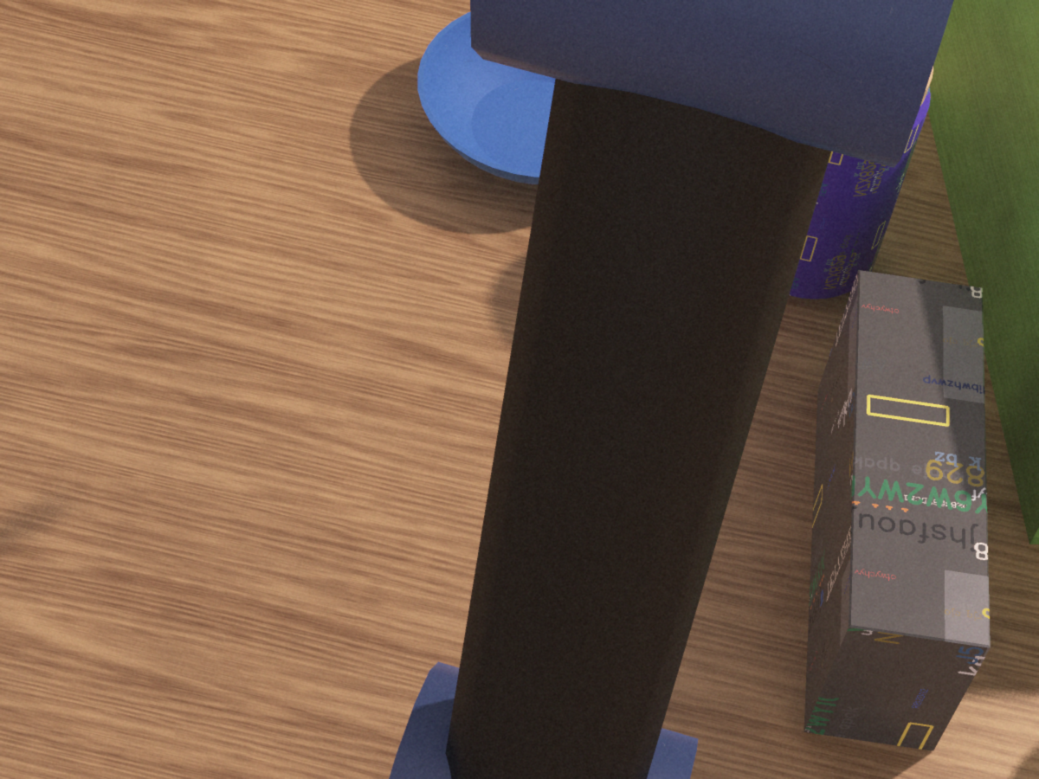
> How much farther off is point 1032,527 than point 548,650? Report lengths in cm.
36.4 centimetres
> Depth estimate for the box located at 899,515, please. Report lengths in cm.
85.0 centimetres
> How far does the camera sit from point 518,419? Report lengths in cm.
54.7 centimetres
